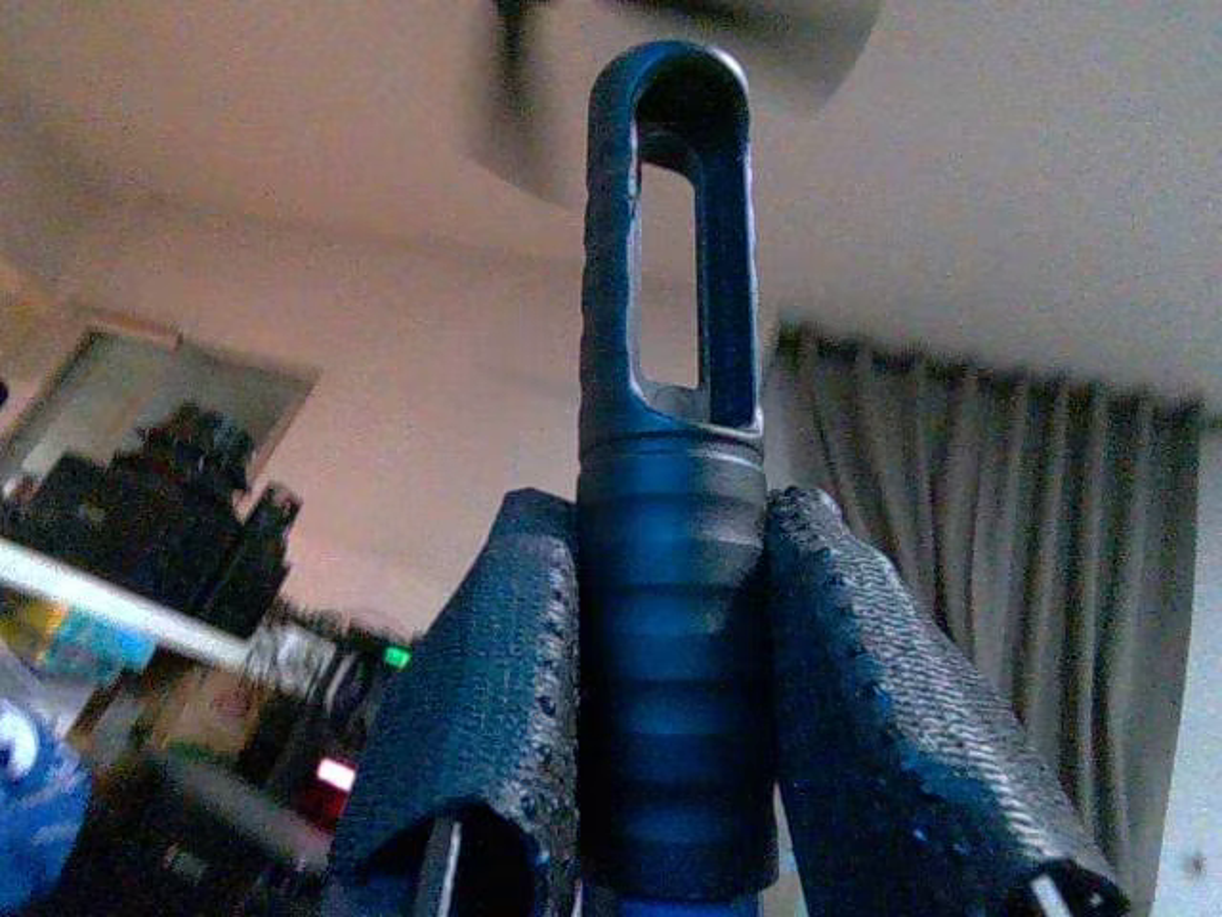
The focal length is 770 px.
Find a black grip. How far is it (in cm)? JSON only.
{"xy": [673, 497], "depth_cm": 8.3}
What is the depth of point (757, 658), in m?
0.082
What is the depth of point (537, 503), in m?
0.092
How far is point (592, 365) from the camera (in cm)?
8.9
